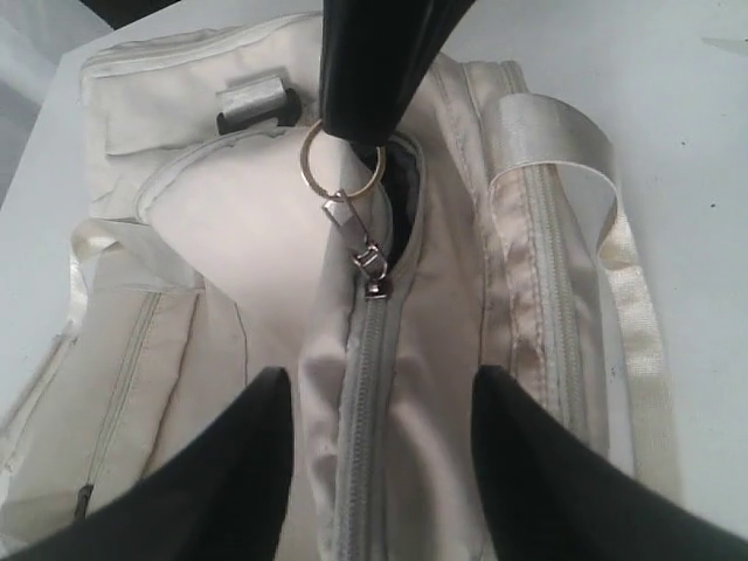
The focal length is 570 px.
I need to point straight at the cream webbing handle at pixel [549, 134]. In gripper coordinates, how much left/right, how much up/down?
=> 6.7cm to the right, 3.6cm up.
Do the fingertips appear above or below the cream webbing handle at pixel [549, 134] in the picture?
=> Below.
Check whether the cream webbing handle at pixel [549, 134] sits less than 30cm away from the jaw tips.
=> Yes.
